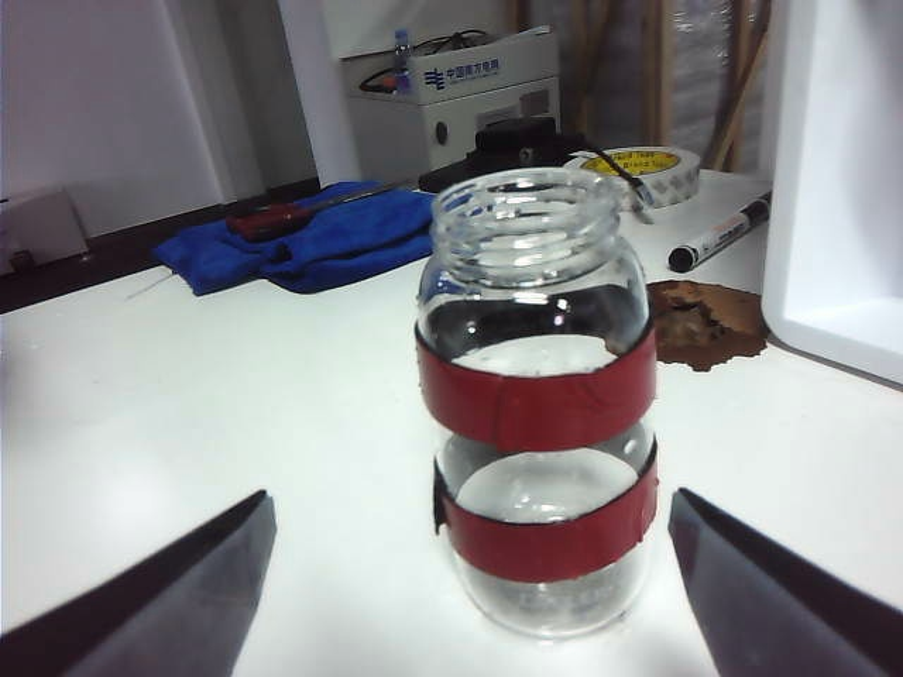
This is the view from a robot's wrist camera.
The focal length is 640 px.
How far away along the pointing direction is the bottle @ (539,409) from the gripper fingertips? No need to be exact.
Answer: About 5 cm
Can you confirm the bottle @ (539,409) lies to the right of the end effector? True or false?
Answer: True
